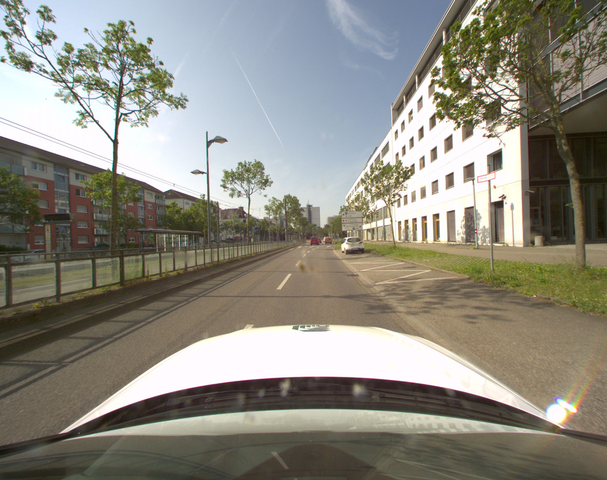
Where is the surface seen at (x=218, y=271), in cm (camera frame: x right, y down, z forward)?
(-395, 141, 1009)

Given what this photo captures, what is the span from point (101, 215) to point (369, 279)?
53.0 m

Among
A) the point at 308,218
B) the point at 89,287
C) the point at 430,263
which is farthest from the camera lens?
the point at 308,218

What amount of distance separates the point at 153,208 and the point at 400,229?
56.7 m

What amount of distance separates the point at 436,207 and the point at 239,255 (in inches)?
818

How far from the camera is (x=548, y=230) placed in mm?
14815

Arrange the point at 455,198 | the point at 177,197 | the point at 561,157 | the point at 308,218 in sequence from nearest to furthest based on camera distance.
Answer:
the point at 561,157 < the point at 455,198 < the point at 308,218 < the point at 177,197

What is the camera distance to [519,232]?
1423 cm

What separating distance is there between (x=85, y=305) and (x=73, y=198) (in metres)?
48.2

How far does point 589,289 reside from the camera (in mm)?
4576

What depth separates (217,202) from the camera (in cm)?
3938

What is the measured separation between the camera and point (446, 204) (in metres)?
22.1

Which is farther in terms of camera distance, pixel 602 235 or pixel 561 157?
pixel 602 235

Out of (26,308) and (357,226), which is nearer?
(26,308)

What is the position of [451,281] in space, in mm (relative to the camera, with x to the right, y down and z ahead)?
(4381, 1291, 6930)

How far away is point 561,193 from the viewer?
14.8 metres

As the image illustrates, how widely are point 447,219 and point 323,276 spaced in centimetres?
1847

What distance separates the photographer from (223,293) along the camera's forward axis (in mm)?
6509

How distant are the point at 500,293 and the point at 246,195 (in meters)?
16.9

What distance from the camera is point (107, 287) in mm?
5447

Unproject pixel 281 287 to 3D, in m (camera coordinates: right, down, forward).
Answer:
(-0.84, 1.52, 7.15)

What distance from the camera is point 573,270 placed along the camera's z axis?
5.44m
